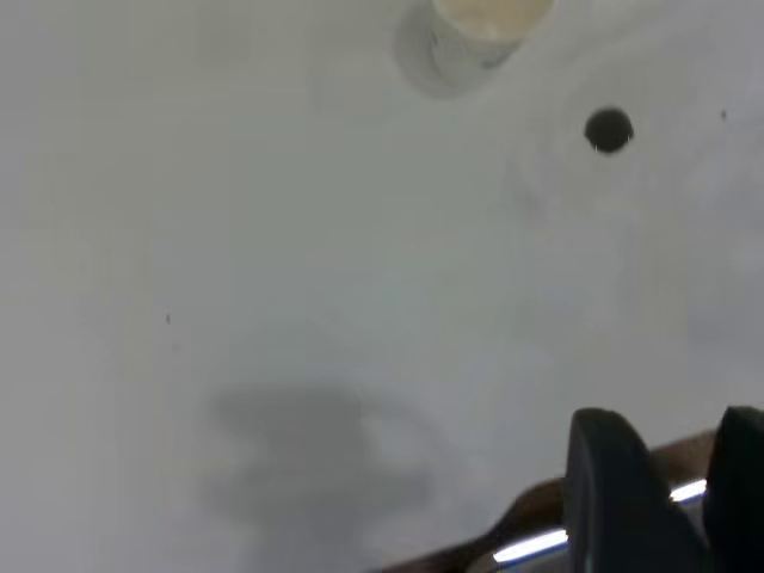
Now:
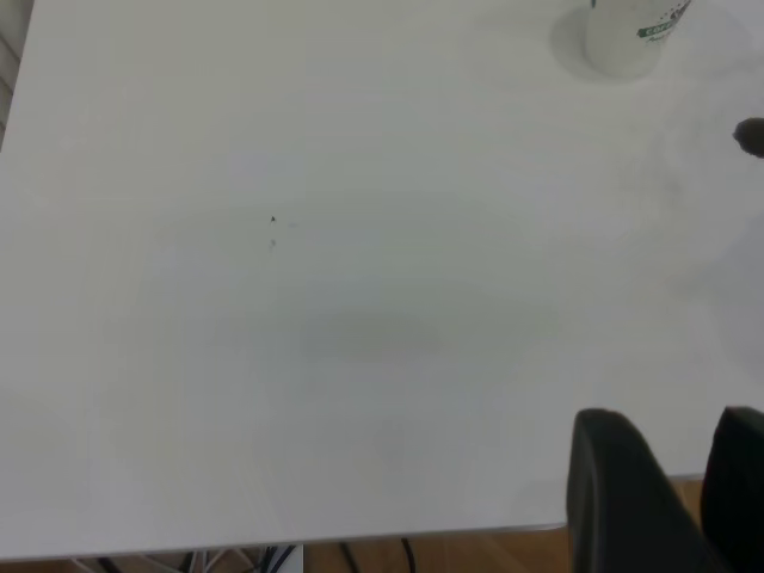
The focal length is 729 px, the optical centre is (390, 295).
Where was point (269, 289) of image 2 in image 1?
[181, 398]
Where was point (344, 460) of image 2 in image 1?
[292, 541]
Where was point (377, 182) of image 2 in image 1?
[254, 260]
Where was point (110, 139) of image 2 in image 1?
out of view
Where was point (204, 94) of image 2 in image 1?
[47, 195]
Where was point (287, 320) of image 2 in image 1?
[207, 425]
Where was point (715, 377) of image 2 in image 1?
[584, 389]
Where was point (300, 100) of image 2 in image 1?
[150, 181]
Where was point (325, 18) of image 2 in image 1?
[147, 70]
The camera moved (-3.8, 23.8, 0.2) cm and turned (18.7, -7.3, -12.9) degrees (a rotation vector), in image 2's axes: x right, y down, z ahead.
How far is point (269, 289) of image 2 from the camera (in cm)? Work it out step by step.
Match in image 1: (181, 398)
Lens distortion: small
Without the rotation = (181, 398) rotated by (-18.7, 7.3, 12.9) degrees = (217, 608)
Disparity in y = 608 − 289 = 319 px
Pixels from centre = 608 − 295 = 313 px
Depth = (focal length × move down − pixels from centre × move ahead) ÷ disparity = (729 × 23.8 − 313 × 0.2) ÷ 319 = (17350.2 − 62.6) ÷ 319 = 17287.6 ÷ 319 = 54.2 cm
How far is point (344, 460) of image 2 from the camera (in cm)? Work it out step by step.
Match in image 1: (292, 541)
Lens distortion: small
Without the rotation = (292, 541) rotated by (-18.7, 7.3, 12.9) degrees = (285, 818)
Disparity in y = 818 − 460 = 358 px
Pixels from centre = 818 − 295 = 523 px
Depth = (focal length × move down − pixels from centre × move ahead) ÷ disparity = (729 × 23.8 − 523 × 0.2) ÷ 358 = (17350.2 − 104.6) ÷ 358 = 17245.6 ÷ 358 = 48.2 cm
